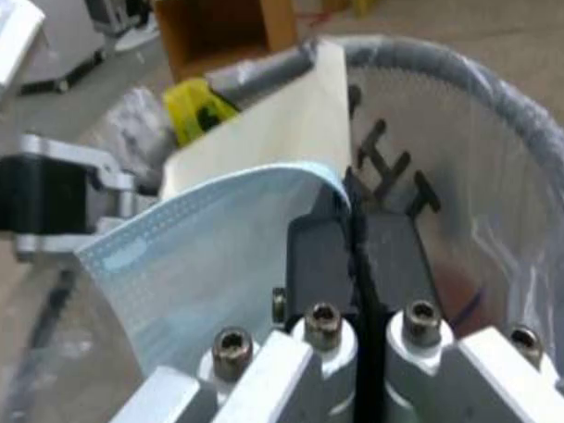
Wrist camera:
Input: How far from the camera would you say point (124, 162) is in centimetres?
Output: 24.2
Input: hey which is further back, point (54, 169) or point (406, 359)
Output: point (54, 169)
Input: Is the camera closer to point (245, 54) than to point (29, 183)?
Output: No.
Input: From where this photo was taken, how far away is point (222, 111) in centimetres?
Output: 25.2
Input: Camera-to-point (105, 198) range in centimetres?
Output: 22.6
